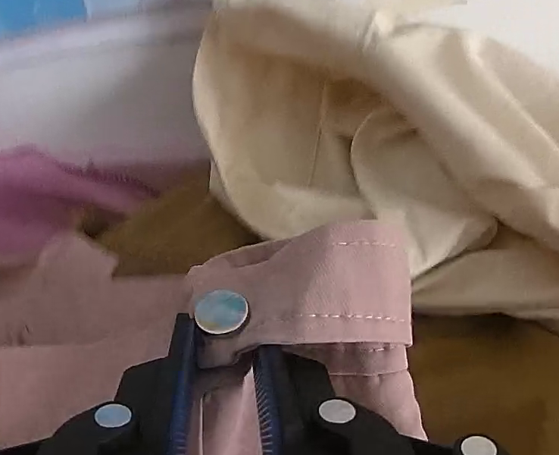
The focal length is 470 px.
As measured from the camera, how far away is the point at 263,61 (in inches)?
8.61

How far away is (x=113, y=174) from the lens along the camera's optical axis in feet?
1.009

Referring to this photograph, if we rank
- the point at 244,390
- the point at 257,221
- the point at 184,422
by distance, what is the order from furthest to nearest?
the point at 257,221 > the point at 244,390 > the point at 184,422

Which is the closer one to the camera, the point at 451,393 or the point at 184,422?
the point at 184,422

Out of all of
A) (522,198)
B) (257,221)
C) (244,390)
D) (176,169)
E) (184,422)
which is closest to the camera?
(184,422)

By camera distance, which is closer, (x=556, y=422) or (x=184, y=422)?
(x=184, y=422)

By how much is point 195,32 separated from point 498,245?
0.201 meters

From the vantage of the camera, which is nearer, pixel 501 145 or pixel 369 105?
pixel 501 145

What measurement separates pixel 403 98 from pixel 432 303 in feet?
0.240

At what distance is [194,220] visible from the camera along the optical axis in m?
0.225

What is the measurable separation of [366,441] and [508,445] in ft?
0.296

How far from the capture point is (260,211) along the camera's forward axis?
178mm

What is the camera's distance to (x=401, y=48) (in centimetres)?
16.5

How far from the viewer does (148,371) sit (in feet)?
0.295

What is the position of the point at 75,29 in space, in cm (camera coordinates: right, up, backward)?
(-12.8, 12.7, -26.1)

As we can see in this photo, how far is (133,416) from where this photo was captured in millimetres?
74

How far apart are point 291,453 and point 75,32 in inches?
11.12

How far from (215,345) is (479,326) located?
0.101m

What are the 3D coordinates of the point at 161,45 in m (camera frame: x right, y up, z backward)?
(-0.070, 0.111, -0.265)

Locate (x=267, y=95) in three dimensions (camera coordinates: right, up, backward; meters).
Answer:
(-0.005, 0.063, -0.219)

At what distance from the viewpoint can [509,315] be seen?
0.154 metres

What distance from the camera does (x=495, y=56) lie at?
17.8 centimetres

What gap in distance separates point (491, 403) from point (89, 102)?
11.55 inches
